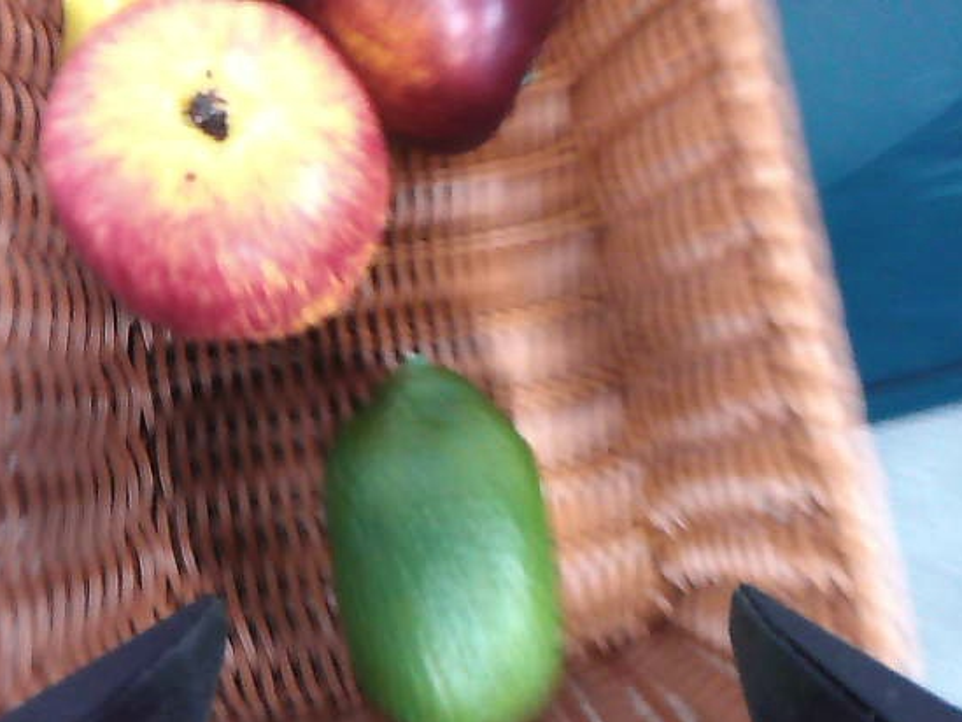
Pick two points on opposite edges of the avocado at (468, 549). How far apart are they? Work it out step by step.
True span ≈ 4.8 cm
Endpoints: (333, 572), (551, 536)
Span in pixels = √((551 - 333)² + (572 - 536)²) = 221 px
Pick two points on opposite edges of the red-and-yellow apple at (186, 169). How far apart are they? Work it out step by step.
True span ≈ 6.8 cm
Endpoints: (42, 169), (389, 169)
Span in pixels = 389 - 42 = 347 px
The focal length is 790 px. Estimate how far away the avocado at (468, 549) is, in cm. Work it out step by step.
Distance from the camera = focal length · true span / span in pixels = 790 · 4.8 / 221 = 17.2 cm
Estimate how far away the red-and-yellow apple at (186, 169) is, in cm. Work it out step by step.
Distance from the camera = focal length · true span / span in pixels = 790 · 6.8 / 347 = 15.5 cm
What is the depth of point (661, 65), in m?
0.203
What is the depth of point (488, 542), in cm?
16.4
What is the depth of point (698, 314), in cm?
20.3
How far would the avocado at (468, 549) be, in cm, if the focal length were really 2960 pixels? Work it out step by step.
Distance from the camera = focal length · true span / span in pixels = 2960 · 4.8 / 221 = 64.3 cm
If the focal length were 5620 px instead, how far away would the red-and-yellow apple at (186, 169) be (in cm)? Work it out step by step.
Distance from the camera = focal length · true span / span in pixels = 5620 · 6.8 / 347 = 110.1 cm
